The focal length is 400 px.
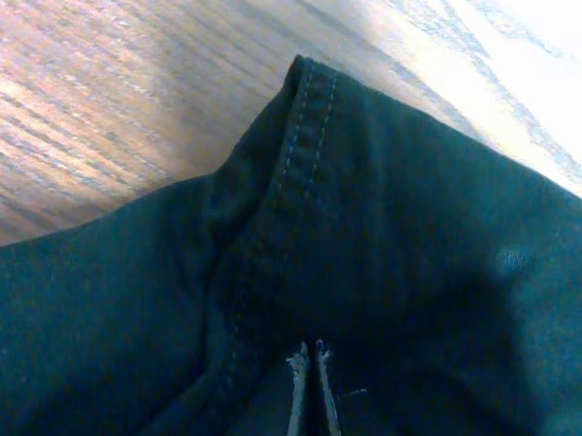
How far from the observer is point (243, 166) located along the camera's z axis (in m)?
0.11

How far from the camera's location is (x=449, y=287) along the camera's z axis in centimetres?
12.0

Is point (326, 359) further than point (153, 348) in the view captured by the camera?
No

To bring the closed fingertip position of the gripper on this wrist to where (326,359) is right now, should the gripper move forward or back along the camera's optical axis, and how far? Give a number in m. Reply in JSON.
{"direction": "back", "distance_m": 0.017}

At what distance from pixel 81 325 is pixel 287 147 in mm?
69

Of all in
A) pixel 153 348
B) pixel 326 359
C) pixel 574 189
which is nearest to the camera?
pixel 326 359

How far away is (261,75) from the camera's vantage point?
0.412 ft

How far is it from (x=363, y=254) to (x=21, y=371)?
0.09 meters

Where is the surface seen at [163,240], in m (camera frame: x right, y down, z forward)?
(-0.033, 0.006, 0.104)

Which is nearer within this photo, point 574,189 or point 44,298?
point 44,298

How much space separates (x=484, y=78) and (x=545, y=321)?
3.78 inches

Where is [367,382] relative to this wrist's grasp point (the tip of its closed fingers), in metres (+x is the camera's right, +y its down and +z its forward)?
(0.018, 0.014, 0.018)

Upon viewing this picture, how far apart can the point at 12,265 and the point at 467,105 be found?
0.15m

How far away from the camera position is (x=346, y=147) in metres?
0.12

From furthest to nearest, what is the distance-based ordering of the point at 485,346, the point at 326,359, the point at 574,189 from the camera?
the point at 574,189, the point at 485,346, the point at 326,359

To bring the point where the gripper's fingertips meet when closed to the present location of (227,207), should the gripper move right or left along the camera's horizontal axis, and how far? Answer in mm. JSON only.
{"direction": "left", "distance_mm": 22}

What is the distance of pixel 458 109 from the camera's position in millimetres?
148

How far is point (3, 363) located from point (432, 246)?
0.375 ft

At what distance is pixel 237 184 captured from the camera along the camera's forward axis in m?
0.11

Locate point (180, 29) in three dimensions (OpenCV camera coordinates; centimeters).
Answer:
(-3.3, -5.7, 12.1)

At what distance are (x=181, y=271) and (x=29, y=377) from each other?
0.04 m

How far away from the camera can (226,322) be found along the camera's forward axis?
0.344 feet

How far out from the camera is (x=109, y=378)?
3.76 inches

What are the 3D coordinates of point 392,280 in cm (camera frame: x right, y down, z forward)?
(3.0, 1.9, 11.6)

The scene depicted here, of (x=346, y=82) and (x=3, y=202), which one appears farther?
(x=346, y=82)

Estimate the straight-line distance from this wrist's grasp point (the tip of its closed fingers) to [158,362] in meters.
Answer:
0.04

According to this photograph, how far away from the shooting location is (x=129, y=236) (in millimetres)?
101
